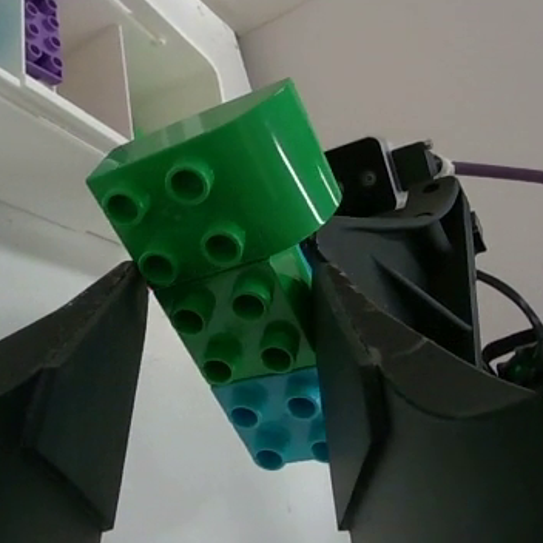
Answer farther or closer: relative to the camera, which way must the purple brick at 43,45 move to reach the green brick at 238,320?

Closer

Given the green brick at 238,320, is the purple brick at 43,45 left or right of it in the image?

Left

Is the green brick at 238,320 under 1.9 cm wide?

No

